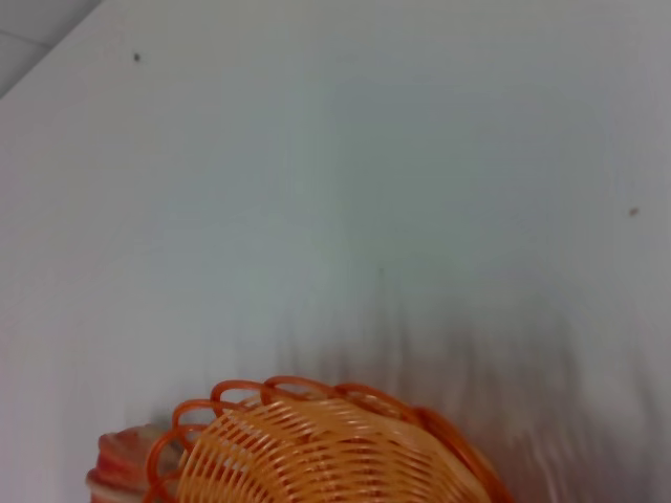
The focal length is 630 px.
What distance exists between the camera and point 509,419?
0.673ft

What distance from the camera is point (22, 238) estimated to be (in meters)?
0.46

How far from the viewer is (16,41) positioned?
1.455ft

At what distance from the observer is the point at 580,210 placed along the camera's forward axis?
0.20 m

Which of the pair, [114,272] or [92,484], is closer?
[92,484]

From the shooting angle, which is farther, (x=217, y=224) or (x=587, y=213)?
(x=217, y=224)

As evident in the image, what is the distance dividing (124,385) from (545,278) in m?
0.25

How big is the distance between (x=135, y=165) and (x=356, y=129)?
0.540ft

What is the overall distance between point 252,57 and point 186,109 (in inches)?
2.12

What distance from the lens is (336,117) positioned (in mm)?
265

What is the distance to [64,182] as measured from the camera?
0.42 meters

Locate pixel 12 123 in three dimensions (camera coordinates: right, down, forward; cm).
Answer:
(-24.9, -9.8, 48.3)

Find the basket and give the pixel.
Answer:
(336, 452)

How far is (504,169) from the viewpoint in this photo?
212mm

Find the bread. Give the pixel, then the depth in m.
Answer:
(118, 465), 0.297 m

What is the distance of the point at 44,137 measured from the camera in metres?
0.44

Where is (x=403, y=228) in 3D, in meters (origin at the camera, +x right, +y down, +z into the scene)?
(0.023, -0.009, 0.238)

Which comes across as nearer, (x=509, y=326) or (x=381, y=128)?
(x=509, y=326)

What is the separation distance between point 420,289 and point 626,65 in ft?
0.32
